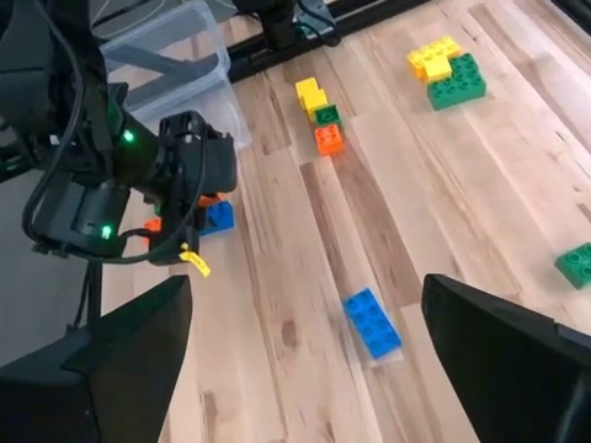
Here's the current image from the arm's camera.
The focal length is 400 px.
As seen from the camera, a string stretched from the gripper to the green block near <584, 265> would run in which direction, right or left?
right
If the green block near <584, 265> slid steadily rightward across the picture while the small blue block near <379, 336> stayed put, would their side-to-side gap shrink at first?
no
